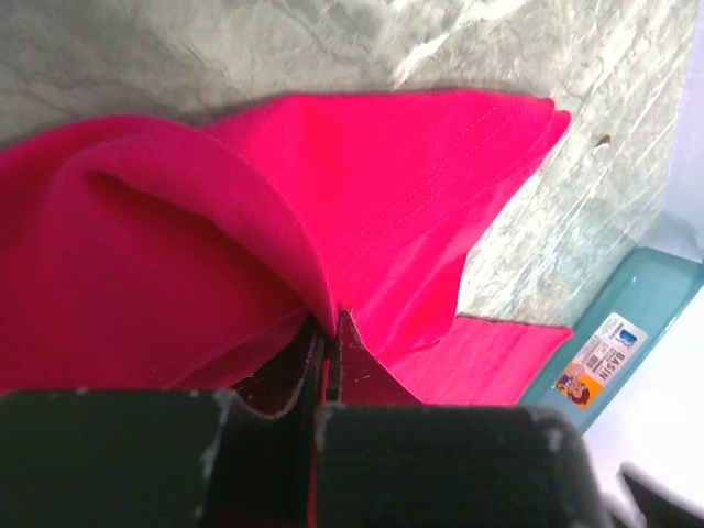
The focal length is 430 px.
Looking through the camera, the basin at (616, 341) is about 53 cm away.
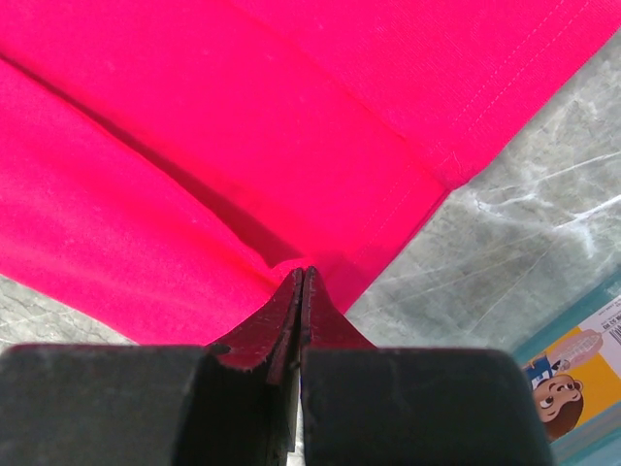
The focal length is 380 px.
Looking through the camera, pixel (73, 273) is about 20 cm away.
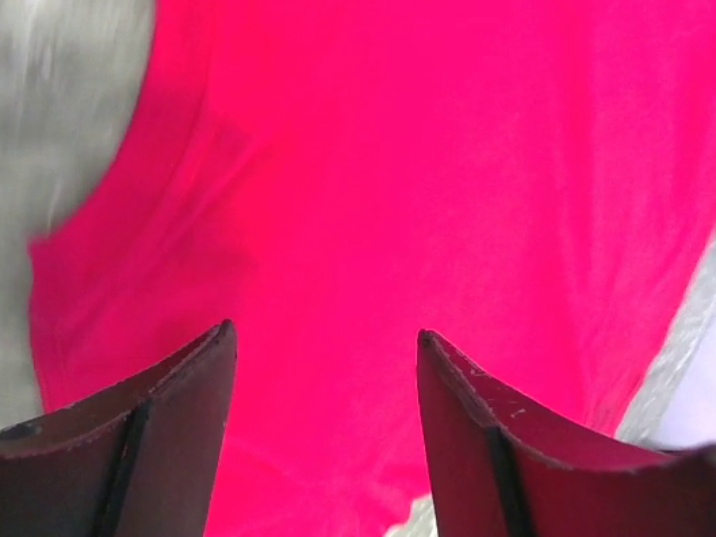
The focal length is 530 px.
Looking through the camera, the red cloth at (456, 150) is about 27 cm away.
